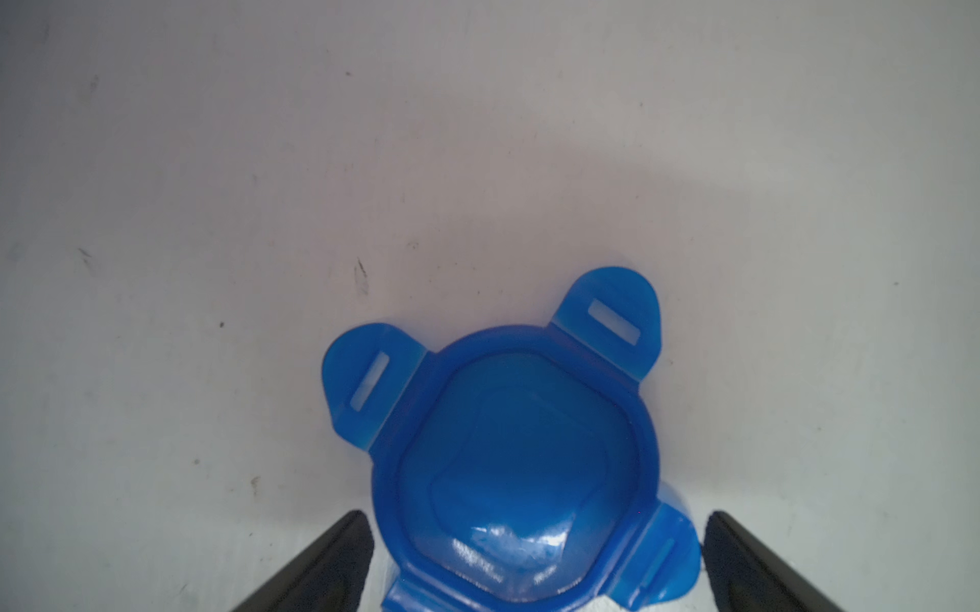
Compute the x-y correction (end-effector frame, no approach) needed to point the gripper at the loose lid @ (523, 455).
right 0.1 cm; up 1.1 cm
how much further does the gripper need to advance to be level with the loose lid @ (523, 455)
1.2 cm
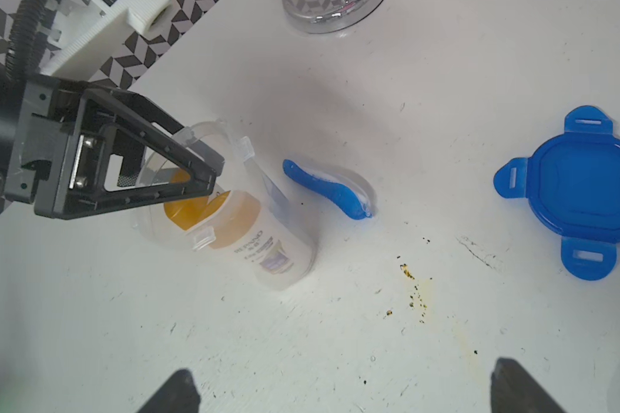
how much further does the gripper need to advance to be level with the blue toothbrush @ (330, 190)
24.3 cm
